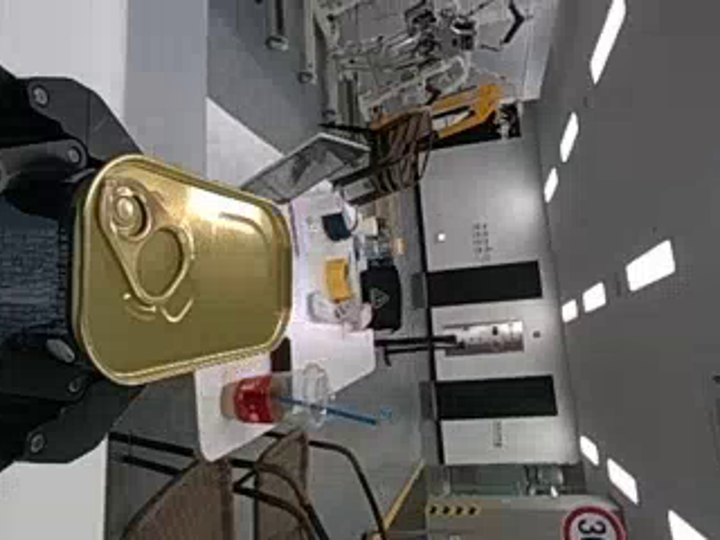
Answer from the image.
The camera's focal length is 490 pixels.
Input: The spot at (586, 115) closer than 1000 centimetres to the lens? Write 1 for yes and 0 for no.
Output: 1
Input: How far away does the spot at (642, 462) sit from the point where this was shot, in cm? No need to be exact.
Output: 503
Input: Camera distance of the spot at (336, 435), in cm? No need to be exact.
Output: 406
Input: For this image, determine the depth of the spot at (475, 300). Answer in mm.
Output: 8456
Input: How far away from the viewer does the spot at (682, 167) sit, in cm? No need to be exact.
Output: 367
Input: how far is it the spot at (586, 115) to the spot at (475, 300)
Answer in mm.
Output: 3565
